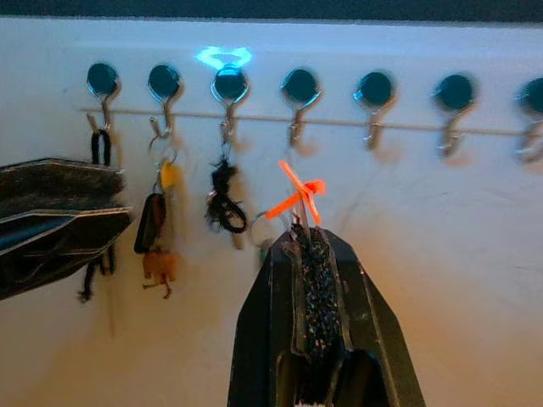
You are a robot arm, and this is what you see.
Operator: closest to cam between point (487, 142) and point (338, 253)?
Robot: point (338, 253)
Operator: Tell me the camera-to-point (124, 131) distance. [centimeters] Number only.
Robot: 19.3
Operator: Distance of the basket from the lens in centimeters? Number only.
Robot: basket not found
